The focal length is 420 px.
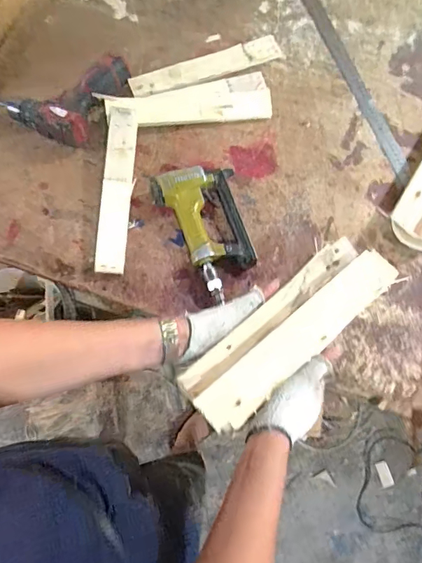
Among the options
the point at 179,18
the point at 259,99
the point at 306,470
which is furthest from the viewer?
the point at 306,470

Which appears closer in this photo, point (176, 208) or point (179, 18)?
point (176, 208)

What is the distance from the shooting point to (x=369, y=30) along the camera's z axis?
82.8 centimetres

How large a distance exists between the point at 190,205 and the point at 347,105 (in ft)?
1.150

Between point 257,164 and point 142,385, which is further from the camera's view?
point 142,385

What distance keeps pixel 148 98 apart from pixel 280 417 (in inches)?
23.36

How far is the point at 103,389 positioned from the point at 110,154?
2.725 feet

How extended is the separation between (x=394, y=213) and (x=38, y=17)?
0.763 metres

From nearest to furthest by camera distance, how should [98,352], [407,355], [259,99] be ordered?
[98,352], [407,355], [259,99]

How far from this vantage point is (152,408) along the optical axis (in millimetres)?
1303

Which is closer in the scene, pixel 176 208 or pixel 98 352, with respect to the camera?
pixel 98 352

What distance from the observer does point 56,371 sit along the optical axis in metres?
0.424

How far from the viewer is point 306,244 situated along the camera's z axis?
2.303 feet

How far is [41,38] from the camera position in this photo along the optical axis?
0.864 metres

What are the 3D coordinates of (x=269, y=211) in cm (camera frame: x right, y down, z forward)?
(9.9, -11.5, 72.0)

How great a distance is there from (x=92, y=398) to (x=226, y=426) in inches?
37.83

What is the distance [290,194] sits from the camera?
0.729 m

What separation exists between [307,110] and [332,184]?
151 millimetres

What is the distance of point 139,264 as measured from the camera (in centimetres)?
69.7

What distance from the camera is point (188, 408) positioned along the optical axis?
1.298m

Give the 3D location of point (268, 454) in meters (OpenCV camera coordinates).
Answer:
(0.060, 0.181, 0.422)

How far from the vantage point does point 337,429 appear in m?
1.263

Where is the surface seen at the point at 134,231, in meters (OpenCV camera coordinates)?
(-0.125, -0.079, 0.714)
